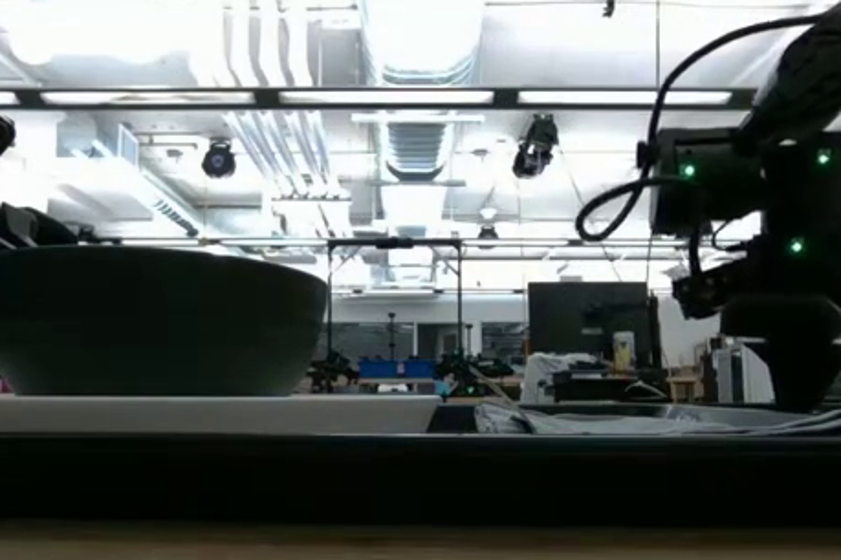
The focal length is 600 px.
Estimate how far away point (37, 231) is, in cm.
41.9
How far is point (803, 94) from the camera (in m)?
0.396
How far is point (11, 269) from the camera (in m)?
0.313
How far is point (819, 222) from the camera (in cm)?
40.0
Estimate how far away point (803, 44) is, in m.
0.406
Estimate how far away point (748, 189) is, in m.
0.412
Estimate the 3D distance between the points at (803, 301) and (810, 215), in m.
0.088
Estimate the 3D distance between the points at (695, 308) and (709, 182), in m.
0.096
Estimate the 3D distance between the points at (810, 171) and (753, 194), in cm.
3.5
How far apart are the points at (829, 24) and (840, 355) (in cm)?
22.3
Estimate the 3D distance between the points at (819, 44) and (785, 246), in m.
0.134
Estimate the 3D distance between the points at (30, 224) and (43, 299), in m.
0.067
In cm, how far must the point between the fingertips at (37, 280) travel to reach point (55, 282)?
1.1
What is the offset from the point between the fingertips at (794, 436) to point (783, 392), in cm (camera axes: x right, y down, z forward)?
-1.4, -3.3, -0.9
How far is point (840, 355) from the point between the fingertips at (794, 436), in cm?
7.3
